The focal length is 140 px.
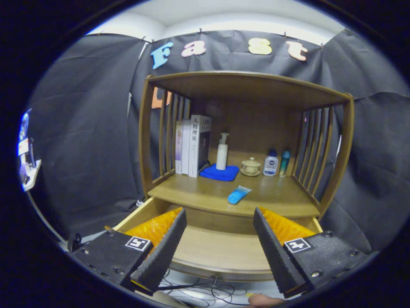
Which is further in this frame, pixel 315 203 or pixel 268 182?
pixel 268 182

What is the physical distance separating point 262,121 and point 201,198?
415 mm

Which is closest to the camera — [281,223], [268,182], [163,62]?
[281,223]

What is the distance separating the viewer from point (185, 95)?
19.53 inches

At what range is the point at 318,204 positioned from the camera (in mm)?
265

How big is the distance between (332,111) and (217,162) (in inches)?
19.40

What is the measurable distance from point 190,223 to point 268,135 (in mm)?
490

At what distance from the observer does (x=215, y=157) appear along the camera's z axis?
0.621 metres

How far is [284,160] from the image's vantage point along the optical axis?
51.5 centimetres

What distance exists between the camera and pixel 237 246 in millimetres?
292

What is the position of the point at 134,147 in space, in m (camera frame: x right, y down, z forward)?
(-0.631, -0.064, 1.112)

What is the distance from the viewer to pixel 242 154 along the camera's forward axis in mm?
583

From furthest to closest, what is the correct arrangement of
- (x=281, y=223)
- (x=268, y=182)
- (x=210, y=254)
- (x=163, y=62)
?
1. (x=163, y=62)
2. (x=268, y=182)
3. (x=210, y=254)
4. (x=281, y=223)

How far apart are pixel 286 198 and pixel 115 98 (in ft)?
4.404

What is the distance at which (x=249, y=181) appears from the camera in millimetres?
501

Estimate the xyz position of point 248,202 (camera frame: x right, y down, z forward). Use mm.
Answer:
(120, 160, 361)

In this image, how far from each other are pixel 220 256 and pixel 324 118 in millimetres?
588

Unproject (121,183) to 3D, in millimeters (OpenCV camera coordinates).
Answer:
(-780, 303, 1071)

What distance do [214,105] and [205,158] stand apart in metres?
0.264

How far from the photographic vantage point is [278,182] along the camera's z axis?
492 mm

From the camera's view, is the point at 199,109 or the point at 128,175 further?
the point at 128,175

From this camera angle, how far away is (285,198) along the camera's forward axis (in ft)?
1.208

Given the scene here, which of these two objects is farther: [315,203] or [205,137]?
[205,137]
